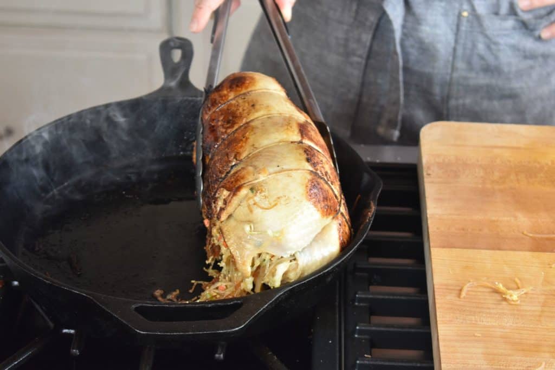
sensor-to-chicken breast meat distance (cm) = 80
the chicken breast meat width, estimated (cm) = 12
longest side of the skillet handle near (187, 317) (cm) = 13
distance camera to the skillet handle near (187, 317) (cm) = 74
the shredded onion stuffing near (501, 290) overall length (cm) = 6
